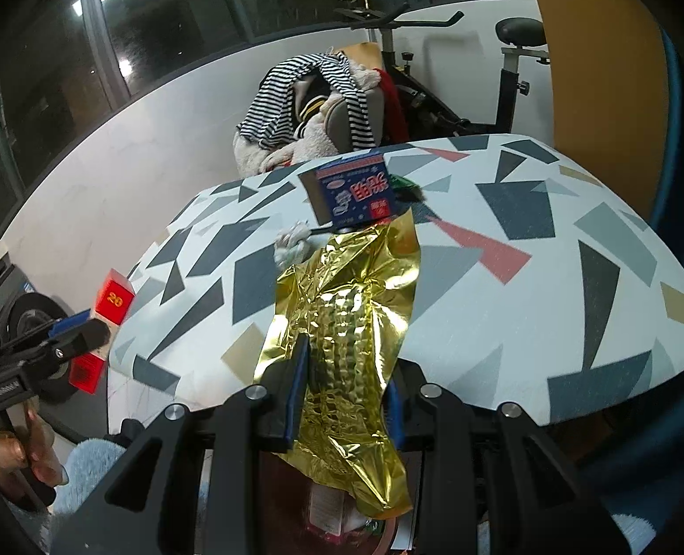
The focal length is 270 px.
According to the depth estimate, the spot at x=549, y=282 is 0.191 metres from the camera.
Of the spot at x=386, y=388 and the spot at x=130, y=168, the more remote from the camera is the spot at x=130, y=168.
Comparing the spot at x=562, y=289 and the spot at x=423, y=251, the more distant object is the spot at x=423, y=251.
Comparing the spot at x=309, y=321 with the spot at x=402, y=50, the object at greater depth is the spot at x=402, y=50.
